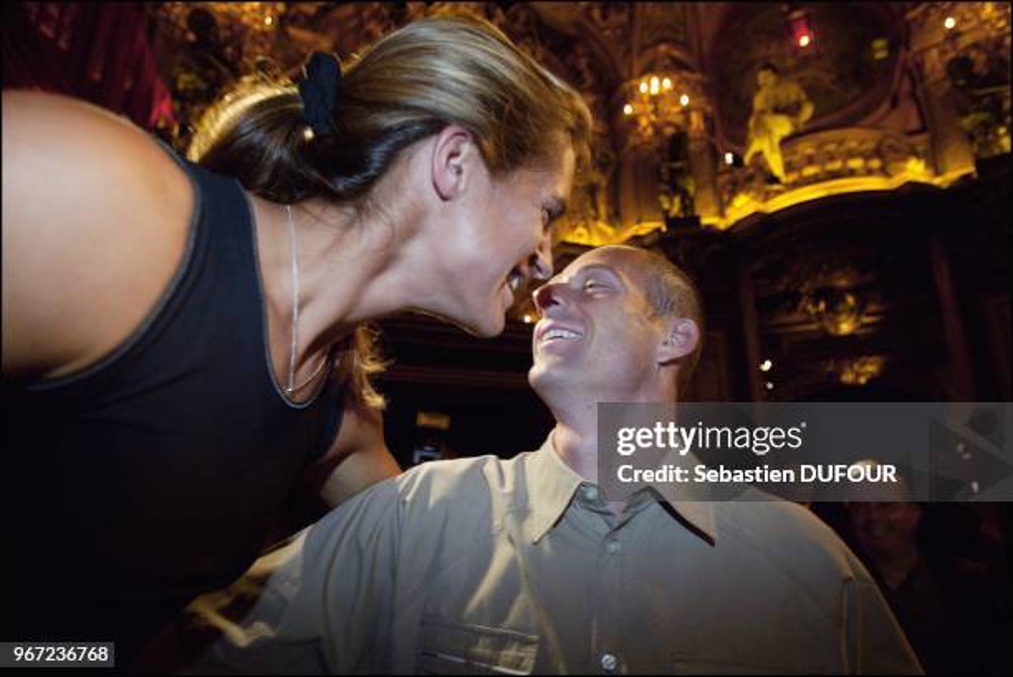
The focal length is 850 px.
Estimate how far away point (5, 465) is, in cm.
70.5
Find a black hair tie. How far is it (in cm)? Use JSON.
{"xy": [320, 91], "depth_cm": 79.6}
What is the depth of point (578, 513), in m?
0.901
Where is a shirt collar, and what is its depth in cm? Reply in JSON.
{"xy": [566, 484], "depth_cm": 91.2}
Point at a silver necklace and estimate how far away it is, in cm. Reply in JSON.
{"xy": [297, 315], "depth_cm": 77.7}
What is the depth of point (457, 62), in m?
0.797
